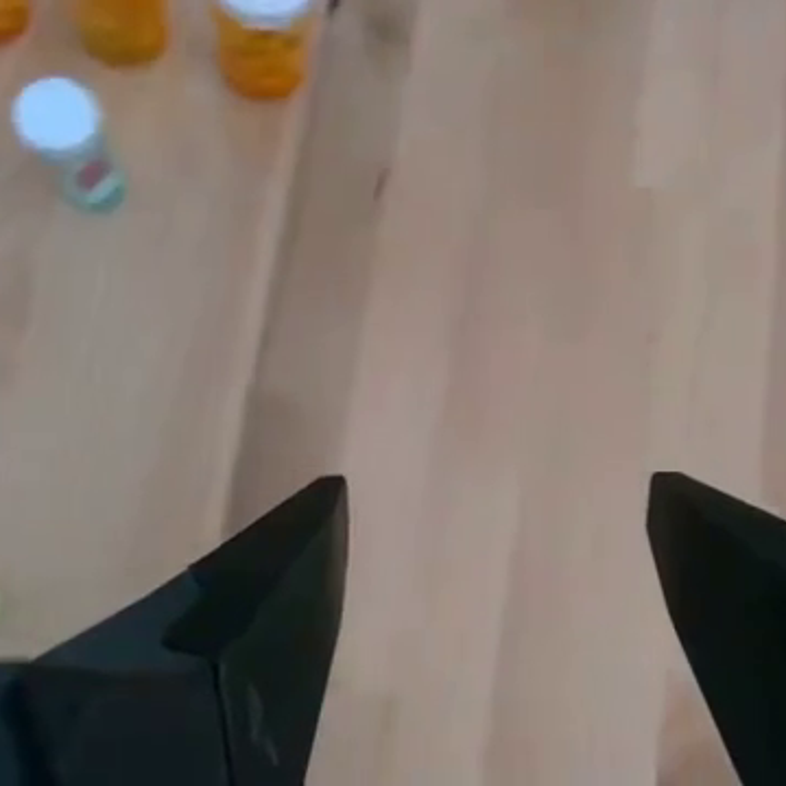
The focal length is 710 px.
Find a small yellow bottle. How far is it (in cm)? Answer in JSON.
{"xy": [282, 40], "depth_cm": 28.3}
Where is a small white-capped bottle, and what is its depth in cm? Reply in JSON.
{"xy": [60, 118], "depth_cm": 24.2}
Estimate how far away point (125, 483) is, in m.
0.285
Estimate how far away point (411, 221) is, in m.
0.378
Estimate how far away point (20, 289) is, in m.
0.289
